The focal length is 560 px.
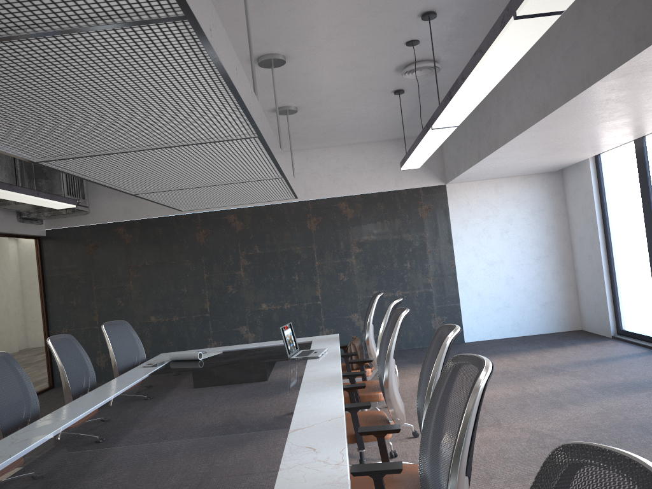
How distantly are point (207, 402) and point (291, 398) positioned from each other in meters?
0.55

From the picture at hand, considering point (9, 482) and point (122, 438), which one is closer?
point (9, 482)

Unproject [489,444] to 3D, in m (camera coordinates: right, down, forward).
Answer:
(1.25, 1.53, 4.32)

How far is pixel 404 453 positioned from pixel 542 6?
3281mm

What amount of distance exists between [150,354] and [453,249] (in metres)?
5.13

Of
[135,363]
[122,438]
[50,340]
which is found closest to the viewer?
[122,438]

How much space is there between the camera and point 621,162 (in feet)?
24.2

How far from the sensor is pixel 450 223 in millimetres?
9035

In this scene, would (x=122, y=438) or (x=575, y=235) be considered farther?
(x=575, y=235)

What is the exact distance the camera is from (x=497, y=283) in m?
9.00

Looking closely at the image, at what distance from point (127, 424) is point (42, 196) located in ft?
11.1

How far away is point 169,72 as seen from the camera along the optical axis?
7.11ft

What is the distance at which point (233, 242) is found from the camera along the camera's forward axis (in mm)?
9074

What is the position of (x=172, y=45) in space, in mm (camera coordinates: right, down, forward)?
(-523, -677, 1922)

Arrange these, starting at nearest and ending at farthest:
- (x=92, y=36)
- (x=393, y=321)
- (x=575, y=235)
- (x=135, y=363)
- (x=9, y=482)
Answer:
(x=92, y=36)
(x=9, y=482)
(x=393, y=321)
(x=135, y=363)
(x=575, y=235)

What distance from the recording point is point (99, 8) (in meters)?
1.61

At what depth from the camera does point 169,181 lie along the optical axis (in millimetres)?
4569

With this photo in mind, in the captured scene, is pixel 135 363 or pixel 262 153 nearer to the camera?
pixel 262 153

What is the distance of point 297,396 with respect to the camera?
3347 mm

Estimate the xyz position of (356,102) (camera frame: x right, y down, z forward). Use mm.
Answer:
(356, -1675, 6646)

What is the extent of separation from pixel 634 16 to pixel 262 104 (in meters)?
3.92

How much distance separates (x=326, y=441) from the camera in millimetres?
2445

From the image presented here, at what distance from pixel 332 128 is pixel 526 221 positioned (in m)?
3.55
